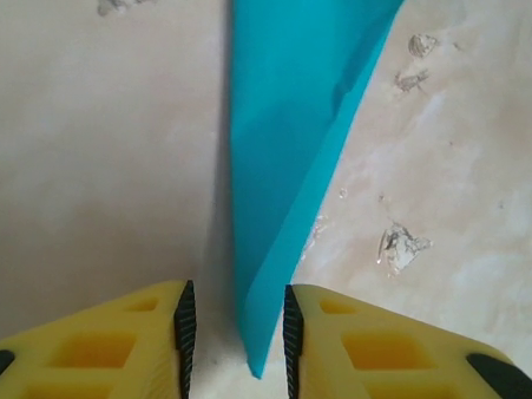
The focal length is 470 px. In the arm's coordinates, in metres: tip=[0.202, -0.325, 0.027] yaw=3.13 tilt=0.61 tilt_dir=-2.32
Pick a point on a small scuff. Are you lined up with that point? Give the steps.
Small scuff: pixel (400, 247)
Going straight down, the gripper lands at: (212, 283)
Gap right in the picture: about 0.056 m
Gap up in the picture: about 0.003 m
Picture right, in the arm's axes = (cos(yaw), sin(yaw)) = (cos(3.13), sin(3.13)) = (-1.000, 0.012)
Picture up, in the arm's axes = (-sin(yaw), cos(yaw)) = (-0.012, -1.000)
Move = gap right * picture right + gap up * picture up = 0.056 * (-1.000, 0.012) + 0.003 * (-0.012, -1.000) = (-0.056, -0.002) m
Target = tip + move = (0.202, -0.325) + (-0.056, -0.002) = (0.146, -0.327) m
Distance to move = sqrt((-0.056)^2 + (-0.002)^2) = 0.056 m
Lined up (within 0.02 m)? 0.056 >= 0.02, so no
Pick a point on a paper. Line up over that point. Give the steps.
Paper: pixel (310, 32)
Going straight down, the gripper lands at: (212, 283)
Gap right in the picture: about 0.020 m
Gap up in the picture: about 0.058 m
Picture right, in the arm's axes = (cos(yaw), sin(yaw)) = (cos(3.13), sin(3.13)) = (-1.000, 0.012)
Picture up, in the arm's axes = (-sin(yaw), cos(yaw)) = (-0.012, -1.000)
Move = gap right * picture right + gap up * picture up = 0.020 * (-1.000, 0.012) + 0.058 * (-0.012, -1.000) = (-0.021, -0.058) m
Target = tip + move = (0.202, -0.325) + (-0.021, -0.058) = (0.181, -0.383) m
Distance to move = sqrt((-0.021)^2 + (-0.058)^2) = 0.062 m
Lined up to begin with (within 0.02 m)? 0.062 >= 0.02, so no
